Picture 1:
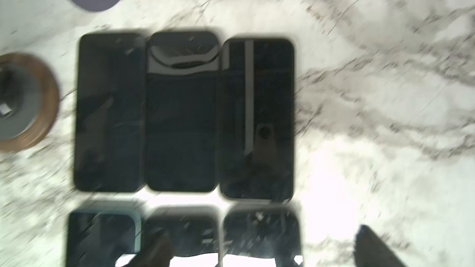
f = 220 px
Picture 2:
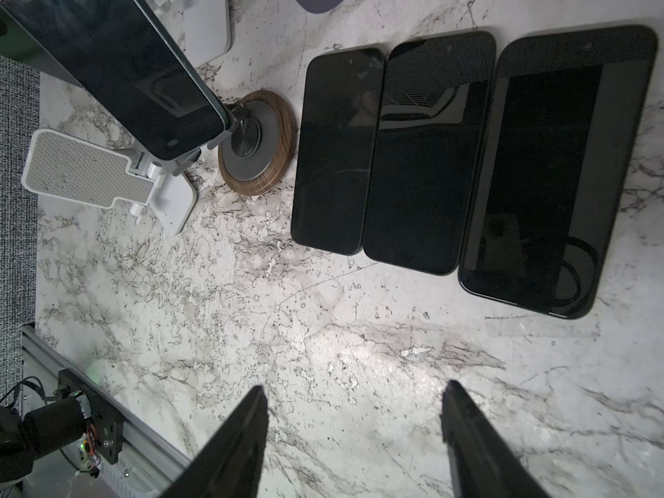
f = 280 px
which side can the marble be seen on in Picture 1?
right
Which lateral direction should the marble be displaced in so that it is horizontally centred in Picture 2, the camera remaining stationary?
left
